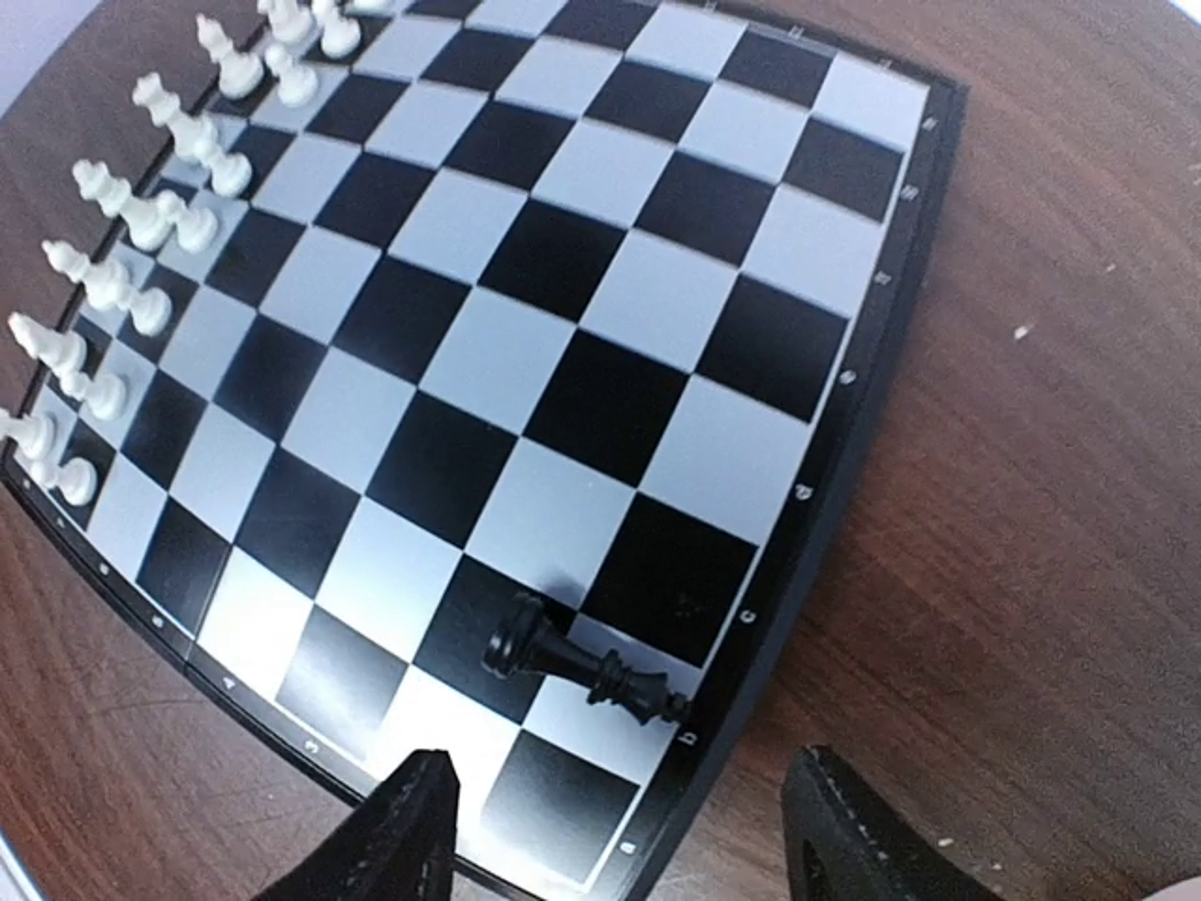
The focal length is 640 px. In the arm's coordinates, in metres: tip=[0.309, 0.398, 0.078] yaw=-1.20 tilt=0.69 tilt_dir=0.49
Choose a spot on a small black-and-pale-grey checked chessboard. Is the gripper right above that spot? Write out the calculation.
Small black-and-pale-grey checked chessboard: at (545, 314)
Spot straight below the gripper: (639, 736)
Error right in the picture ≈ -0.021 m
Error up in the picture ≈ 0.105 m
Picture right, in the arm's axes = (cos(yaw), sin(yaw)) = (cos(-1.20), sin(-1.20)) = (0.362, -0.932)
Picture up, in the arm's axes = (-sin(yaw), cos(yaw)) = (0.932, 0.362)
Move = error right × picture right + error up × picture up = -0.021 × (0.362, -0.932) + 0.105 × (0.932, 0.362) = (0.090, 0.058) m
Goal = tip + move = (0.309, 0.398) + (0.090, 0.058) = (0.399, 0.456) m
Distance to move = √(0.090² + 0.058²) = 0.107 m
Lined up (within 0.02 m)? 0.107 ≥ 0.02, so no
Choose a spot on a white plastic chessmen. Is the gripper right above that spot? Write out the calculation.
White plastic chessmen: at (239, 66)
Spot straight below the gripper: (639, 736)
Error right in the picture ≈ -0.148 m
Error up in the picture ≈ 0.225 m
Picture right, in the arm's axes = (cos(yaw), sin(yaw)) = (cos(-1.20), sin(-1.20)) = (0.362, -0.932)
Picture up, in the arm's axes = (-sin(yaw), cos(yaw)) = (0.932, 0.362)
Move = error right × picture right + error up × picture up = -0.148 × (0.362, -0.932) + 0.225 × (0.932, 0.362) = (0.156, 0.219) m
Goal = tip + move = (0.309, 0.398) + (0.156, 0.219) = (0.465, 0.617) m
Distance to move = √(0.156² + 0.219²) = 0.269 m
Lined up (within 0.02 m)? 0.269 ≥ 0.02, so no
